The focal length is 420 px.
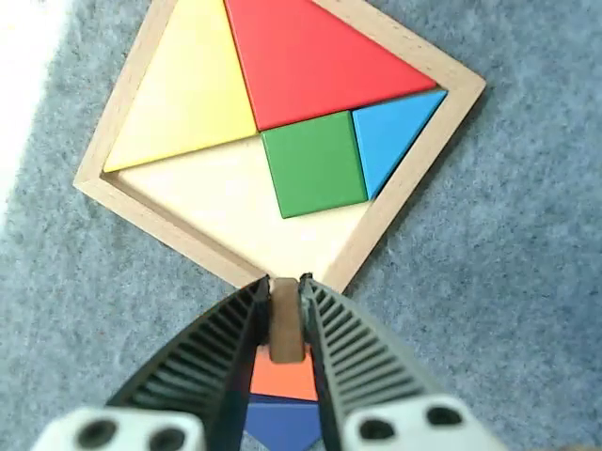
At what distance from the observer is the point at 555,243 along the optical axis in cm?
16.8

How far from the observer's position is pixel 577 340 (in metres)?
0.177

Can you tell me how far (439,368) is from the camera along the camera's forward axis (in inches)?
7.42

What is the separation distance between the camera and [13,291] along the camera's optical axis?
8.17 inches

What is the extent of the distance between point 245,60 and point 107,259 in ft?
0.359

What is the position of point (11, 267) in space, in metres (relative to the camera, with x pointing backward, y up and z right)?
(-0.204, -0.020, -0.139)

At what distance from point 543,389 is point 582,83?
4.98 inches

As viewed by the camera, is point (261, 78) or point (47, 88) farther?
point (47, 88)

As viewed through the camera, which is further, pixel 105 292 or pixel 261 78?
pixel 105 292

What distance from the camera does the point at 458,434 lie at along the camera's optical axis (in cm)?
7.0

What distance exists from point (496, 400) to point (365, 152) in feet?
0.412

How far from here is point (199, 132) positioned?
0.167 meters

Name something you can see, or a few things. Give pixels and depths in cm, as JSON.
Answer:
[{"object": "green square", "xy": [316, 164], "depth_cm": 16.3}, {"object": "square wooden tray", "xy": [207, 197], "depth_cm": 17.9}, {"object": "large yellow triangle", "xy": [192, 89], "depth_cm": 16.4}, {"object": "large red triangle", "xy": [316, 55], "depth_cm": 15.4}, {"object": "small blue triangle", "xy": [391, 127], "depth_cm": 15.6}]

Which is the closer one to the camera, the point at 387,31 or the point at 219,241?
the point at 387,31

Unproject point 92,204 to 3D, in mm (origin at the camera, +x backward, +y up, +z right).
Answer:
(-190, 10, -93)

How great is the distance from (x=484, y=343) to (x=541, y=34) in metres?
0.123

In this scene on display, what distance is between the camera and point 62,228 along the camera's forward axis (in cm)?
19.5

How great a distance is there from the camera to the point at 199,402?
0.270 feet
